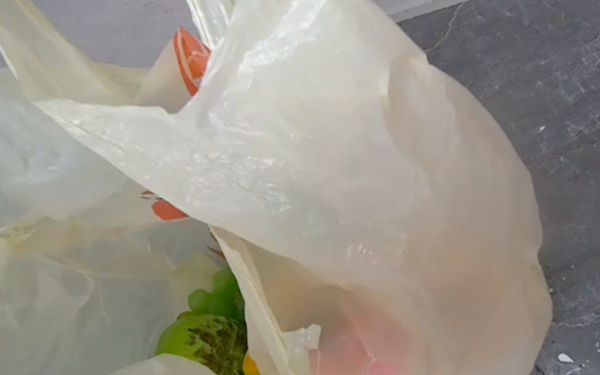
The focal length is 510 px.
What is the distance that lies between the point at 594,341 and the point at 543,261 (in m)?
0.064

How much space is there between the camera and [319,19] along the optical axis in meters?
0.146

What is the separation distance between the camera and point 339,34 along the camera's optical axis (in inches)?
5.83

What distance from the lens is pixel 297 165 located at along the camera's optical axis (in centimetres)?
16.5

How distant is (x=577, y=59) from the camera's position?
41.4 cm

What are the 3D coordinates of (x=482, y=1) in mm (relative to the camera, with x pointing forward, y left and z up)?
(494, -179, 167)

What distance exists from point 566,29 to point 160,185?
40.6 cm

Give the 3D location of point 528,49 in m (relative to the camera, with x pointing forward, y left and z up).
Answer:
(0.441, -0.205, 0.114)

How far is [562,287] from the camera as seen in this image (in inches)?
12.96

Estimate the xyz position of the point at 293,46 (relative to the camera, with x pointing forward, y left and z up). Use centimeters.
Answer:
(14.9, 0.1, 3.6)

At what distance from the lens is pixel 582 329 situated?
1.015ft

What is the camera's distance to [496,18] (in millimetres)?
476

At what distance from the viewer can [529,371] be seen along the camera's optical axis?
0.940ft

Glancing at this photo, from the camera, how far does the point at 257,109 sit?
15.7cm
